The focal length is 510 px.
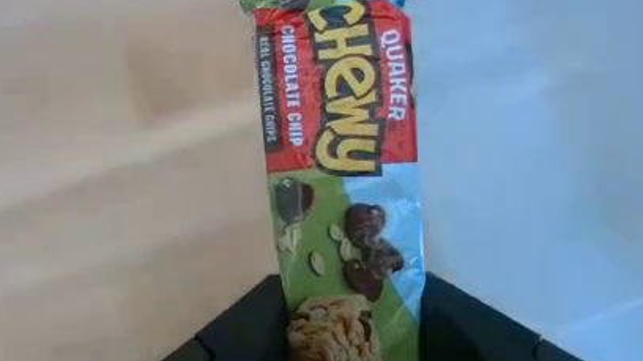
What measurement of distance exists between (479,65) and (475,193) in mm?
60

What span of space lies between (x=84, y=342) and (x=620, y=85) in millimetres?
264

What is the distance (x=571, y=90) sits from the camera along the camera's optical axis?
250 millimetres

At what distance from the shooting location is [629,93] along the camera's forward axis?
260mm

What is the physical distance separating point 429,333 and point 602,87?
215 millimetres

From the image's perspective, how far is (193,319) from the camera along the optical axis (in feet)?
0.581

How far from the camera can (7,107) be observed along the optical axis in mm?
175

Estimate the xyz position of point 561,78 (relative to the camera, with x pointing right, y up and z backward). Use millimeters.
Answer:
(112, 48, -250)

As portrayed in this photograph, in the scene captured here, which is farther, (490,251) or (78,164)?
(490,251)

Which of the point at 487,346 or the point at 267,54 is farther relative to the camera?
the point at 267,54

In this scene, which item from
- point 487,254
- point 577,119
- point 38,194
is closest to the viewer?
point 38,194

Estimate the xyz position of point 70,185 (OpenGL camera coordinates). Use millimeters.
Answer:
(-90, -2, -175)

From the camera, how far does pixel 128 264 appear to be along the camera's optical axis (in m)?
0.175

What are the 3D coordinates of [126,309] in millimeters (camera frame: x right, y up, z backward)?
(-68, -45, -171)

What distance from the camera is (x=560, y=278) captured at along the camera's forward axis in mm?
225

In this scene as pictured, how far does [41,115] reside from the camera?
0.178 m

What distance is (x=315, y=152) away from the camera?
9.3 cm

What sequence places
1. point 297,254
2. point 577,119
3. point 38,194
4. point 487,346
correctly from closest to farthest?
point 487,346, point 297,254, point 38,194, point 577,119

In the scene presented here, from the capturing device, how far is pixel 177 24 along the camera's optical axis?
0.201m

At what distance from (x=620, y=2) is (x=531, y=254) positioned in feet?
0.473

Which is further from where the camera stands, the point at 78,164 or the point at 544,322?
the point at 544,322

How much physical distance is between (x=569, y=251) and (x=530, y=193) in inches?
1.21

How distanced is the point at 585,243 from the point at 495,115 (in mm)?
69
